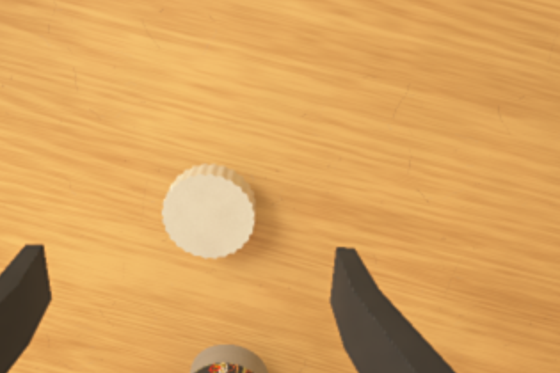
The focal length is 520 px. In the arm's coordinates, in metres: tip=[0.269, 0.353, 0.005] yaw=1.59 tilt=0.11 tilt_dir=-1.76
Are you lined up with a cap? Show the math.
Cap: at (208, 210)
Where the gripper would land: (217, 185)
Error right in the image ≈ -0.003 m
Error up in the image ≈ -0.014 m
Image right, in the arm's axes = (cos(yaw), sin(yaw)) = (cos(1.59), sin(1.59)) = (-0.019, 1.000)
Image up, in the arm's axes = (-sin(yaw), cos(yaw)) = (-1.000, -0.019)
Move = error right × image right + error up × image up = -0.003 × (-0.019, 1.000) + (-0.014) × (-1.000, -0.019) = (0.014, -0.003) m
Goal = tip + move = (0.269, 0.353) + (0.014, -0.003) = (0.283, 0.350) m
Distance to move = √(0.014² + (-0.003)²) = 0.014 m
Lined up (within 0.02 m)? 0.014 < 0.02, so yes
